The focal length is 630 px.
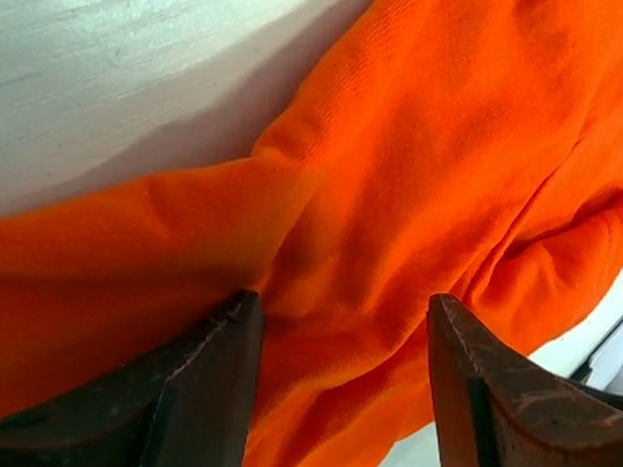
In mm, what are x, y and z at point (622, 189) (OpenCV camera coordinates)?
(137, -20, 268)

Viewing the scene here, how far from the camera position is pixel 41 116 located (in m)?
0.10

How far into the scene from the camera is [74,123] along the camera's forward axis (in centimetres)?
9.9

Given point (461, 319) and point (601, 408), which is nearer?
point (601, 408)

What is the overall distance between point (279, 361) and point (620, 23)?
12.2cm

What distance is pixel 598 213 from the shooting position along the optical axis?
260mm

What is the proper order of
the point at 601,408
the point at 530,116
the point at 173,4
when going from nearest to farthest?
1. the point at 601,408
2. the point at 173,4
3. the point at 530,116

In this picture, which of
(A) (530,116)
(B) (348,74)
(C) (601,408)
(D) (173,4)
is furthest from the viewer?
(A) (530,116)

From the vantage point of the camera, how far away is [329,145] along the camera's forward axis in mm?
125

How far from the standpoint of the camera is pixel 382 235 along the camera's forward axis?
15.0cm

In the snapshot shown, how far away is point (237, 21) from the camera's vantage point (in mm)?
109

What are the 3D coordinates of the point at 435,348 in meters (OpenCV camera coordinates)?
(0.025, 0.023, 0.126)

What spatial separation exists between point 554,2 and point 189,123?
0.09 meters

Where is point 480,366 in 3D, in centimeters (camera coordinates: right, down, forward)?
(2.6, 2.0, 9.4)

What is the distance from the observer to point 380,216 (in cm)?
14.8

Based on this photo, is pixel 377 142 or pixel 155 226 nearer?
pixel 155 226

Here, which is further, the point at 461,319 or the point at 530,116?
the point at 530,116

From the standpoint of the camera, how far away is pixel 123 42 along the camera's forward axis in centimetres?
9.7

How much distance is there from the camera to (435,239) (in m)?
0.17

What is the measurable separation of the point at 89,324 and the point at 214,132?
4.1cm

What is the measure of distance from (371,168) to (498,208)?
5.1cm

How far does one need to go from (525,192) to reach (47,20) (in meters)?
0.13

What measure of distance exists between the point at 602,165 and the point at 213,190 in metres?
0.17
